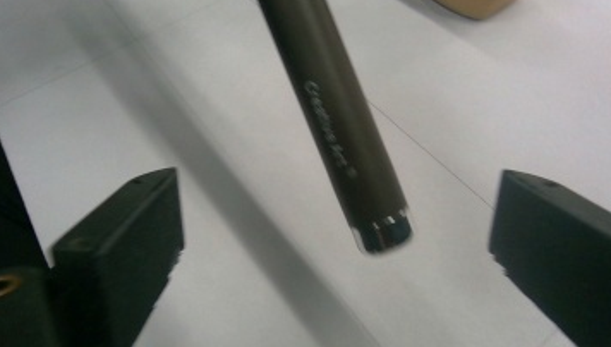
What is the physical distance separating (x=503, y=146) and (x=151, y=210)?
0.204 m

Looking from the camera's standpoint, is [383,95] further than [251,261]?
Yes

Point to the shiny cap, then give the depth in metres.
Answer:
(383, 232), 0.108 metres

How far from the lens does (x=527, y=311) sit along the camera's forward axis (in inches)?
6.75

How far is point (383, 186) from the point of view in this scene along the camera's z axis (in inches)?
4.22

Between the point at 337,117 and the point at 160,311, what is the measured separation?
0.134 m

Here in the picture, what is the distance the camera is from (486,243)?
0.618ft

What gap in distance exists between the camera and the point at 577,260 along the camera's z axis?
0.229ft

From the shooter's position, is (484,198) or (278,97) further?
(278,97)

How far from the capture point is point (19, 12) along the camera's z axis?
294mm

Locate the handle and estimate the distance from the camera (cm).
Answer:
[328, 103], 10.4 cm

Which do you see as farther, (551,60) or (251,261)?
(551,60)

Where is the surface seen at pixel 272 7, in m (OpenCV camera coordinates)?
(-0.009, -0.046, 0.103)

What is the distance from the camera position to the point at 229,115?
23.6cm

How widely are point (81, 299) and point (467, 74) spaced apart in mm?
249

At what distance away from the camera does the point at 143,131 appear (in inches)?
9.13

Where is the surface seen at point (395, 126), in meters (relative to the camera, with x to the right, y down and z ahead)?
(0.055, -0.029, 0.227)

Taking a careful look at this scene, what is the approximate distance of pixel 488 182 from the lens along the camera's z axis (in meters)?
0.205

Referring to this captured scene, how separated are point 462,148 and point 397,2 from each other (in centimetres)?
13.7
